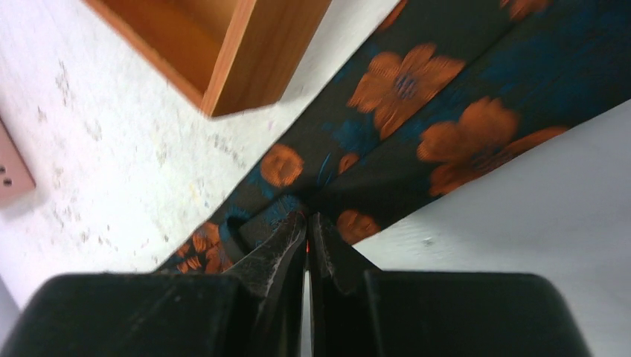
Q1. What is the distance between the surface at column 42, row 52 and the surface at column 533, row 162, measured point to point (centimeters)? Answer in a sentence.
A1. Taking depth into account, the surface at column 42, row 52 and the surface at column 533, row 162 are 36.8 centimetres apart.

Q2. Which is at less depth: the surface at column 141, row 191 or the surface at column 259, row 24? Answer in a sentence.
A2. Between the surface at column 141, row 191 and the surface at column 259, row 24, the lens is nearest to the surface at column 259, row 24.

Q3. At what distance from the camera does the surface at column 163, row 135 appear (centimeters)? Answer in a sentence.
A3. The image puts the surface at column 163, row 135 at a depth of 22.8 centimetres.

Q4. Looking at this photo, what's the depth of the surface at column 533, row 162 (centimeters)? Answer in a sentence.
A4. The surface at column 533, row 162 sits 12.1 centimetres from the camera.

